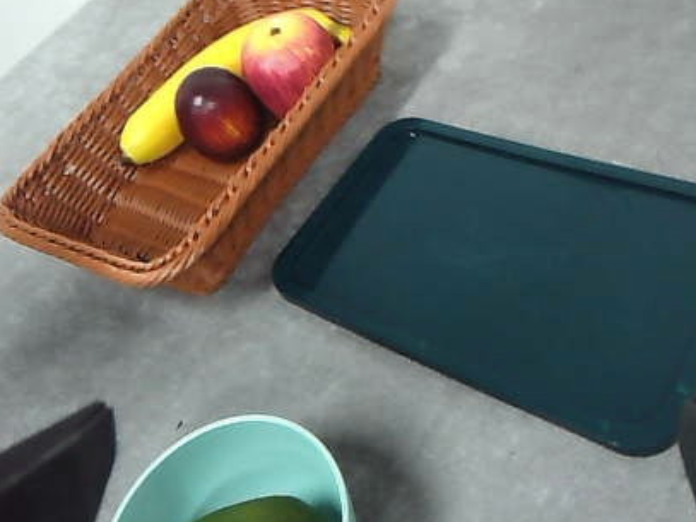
Question: Which of the banana at 156,125 and point 590,385 is at the greater distance from the camera?
Answer: The banana at 156,125.

Question: Which of the dark maroon fruit at 221,113 and the dark tray at 529,272 is at the greater distance from the camera?
Answer: The dark maroon fruit.

Question: Which of the red apple at 284,59 and point 679,336 is at the greater distance from the camera?
Answer: The red apple at 284,59.

Question: Which of point 577,396 and point 380,331 is at the greater distance from the camera?
Answer: Point 380,331.

Question: Which of point 199,29 and point 522,437 is at the greater distance from the camera?
Answer: Point 199,29.

Question: What's the range from the camera to point 645,296 (centimetres)?
Answer: 39.8 cm.

Question: What distance separates point 590,385 from the banana at 156,125 (centimetres)?
Answer: 36.2 cm.

Question: The dark tray at 529,272 to the red apple at 284,59, how far (centimetres)?
Answer: 22.9 cm.

